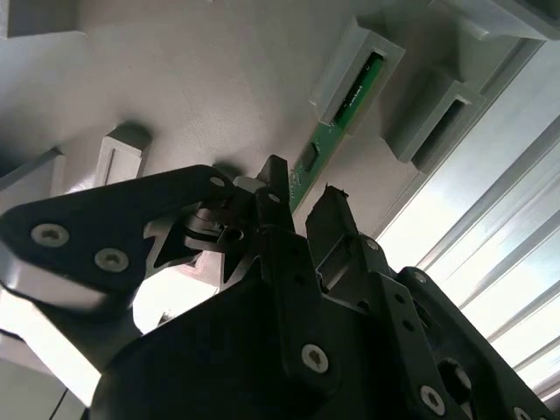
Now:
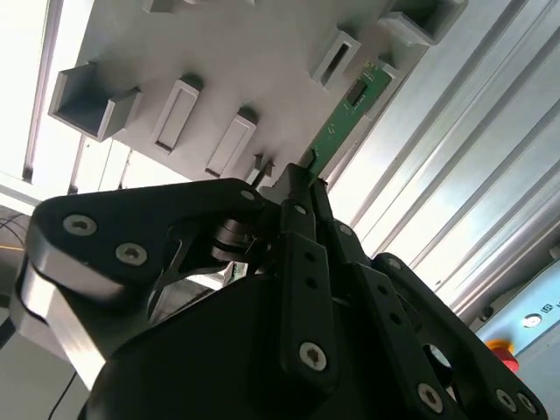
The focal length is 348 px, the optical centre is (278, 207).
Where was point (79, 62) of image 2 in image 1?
out of view
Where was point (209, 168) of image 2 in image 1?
hidden
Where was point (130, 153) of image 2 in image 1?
hidden
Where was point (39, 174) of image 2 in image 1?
out of view
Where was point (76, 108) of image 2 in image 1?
out of view
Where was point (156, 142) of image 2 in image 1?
hidden
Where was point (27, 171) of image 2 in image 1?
out of view
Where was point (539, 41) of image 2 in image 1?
out of view
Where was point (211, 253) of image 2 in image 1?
on the gripper
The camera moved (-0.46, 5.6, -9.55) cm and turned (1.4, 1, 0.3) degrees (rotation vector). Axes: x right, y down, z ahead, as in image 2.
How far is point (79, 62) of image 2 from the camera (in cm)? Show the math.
Same point in image 1: out of view, so can't triangulate
Depth ~ 24.9 cm
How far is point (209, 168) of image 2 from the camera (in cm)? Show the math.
Same point in image 1: hidden, so can't triangulate
Depth ~ 27.9 cm
